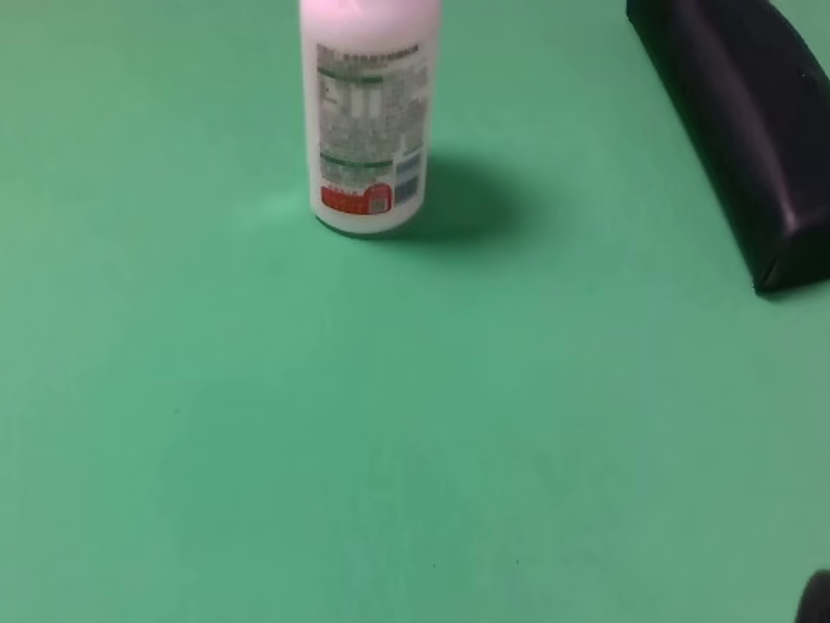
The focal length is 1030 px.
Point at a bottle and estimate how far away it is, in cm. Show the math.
Location: (368, 49)
Edge pixels: (305, 116), (429, 116)
Apparent size = 429 - 305 = 124 px
Real size ~ 4.8 cm
Distance from the camera = focal length * real size / apparent size = 1030 * 4.8 / 124 = 39.9 cm
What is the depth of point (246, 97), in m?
0.499
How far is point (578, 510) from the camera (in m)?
0.381
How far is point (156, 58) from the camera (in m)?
0.515
